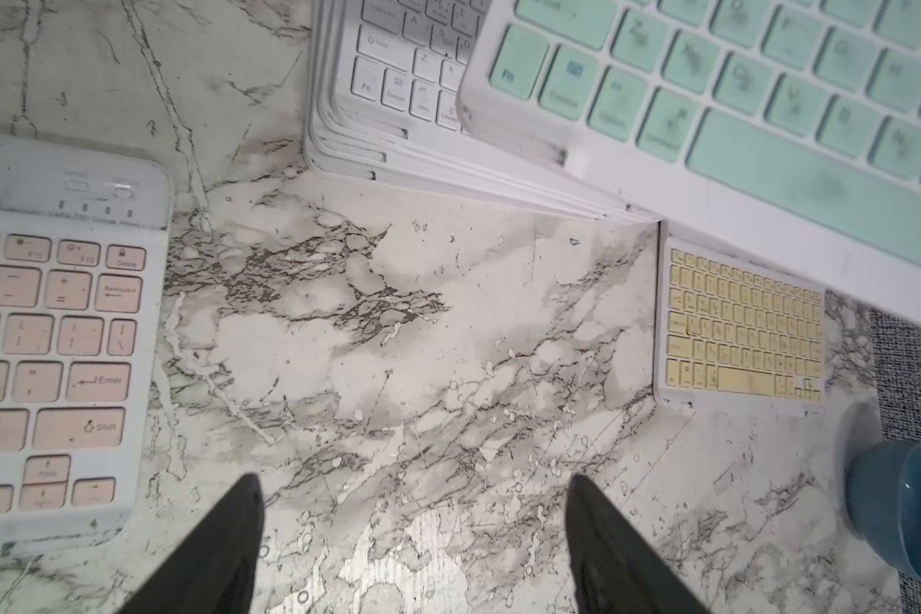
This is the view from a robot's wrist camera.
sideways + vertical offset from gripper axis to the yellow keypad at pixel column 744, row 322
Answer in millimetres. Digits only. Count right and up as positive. [+301, -143]
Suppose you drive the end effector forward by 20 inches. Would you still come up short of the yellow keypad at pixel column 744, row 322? No.
